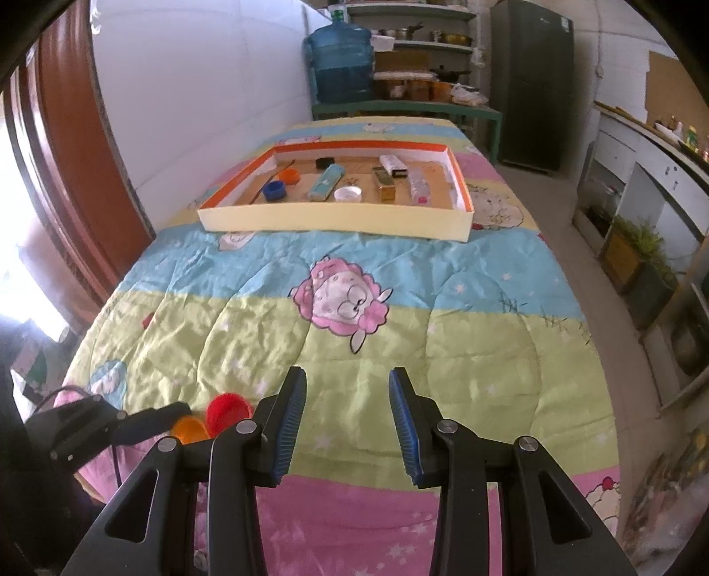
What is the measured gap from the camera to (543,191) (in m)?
1.429

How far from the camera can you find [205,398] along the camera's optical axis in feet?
0.520

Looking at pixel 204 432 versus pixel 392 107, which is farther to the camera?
pixel 392 107

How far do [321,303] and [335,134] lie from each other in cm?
52.8

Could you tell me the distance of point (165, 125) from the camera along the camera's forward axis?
291mm

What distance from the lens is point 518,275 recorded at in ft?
0.688

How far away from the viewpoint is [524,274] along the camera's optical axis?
0.209m

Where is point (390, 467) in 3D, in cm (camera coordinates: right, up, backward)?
(2.1, -8.7, -12.5)

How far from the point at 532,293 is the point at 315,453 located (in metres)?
0.205

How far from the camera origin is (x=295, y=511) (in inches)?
4.35

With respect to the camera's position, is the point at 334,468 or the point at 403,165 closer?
the point at 334,468

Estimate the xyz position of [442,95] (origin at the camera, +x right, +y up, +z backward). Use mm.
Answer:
(395, 893, -877)

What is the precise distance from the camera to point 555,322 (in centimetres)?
17.2

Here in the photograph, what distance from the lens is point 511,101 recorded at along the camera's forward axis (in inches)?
51.62

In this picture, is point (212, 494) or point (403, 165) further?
point (403, 165)

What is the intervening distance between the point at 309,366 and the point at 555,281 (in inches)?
8.91

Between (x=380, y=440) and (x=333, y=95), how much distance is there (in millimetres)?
1247
